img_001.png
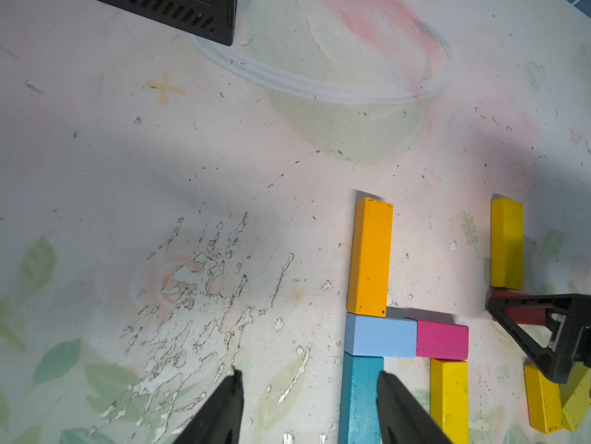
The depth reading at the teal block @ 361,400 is 18.1 centimetres.
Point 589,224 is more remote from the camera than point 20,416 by 16.9 centimetres.
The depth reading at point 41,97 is 16.8 centimetres.
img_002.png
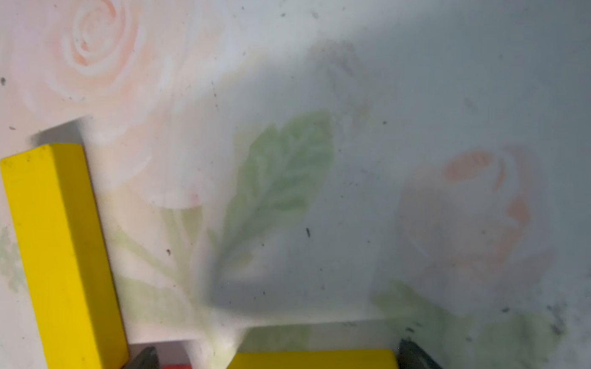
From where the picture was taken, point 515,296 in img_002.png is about 9.2 centimetres away.
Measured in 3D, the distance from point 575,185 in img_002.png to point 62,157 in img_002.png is 17.0 centimetres.
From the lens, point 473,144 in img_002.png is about 9.1 centimetres away.
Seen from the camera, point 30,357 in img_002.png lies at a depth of 13.0 centimetres.
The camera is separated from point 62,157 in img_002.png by 10.4 centimetres.
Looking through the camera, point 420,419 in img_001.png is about 6.3 centimetres away.
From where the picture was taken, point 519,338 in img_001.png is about 19.8 centimetres away.
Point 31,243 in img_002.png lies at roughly 10.6 centimetres from the camera.
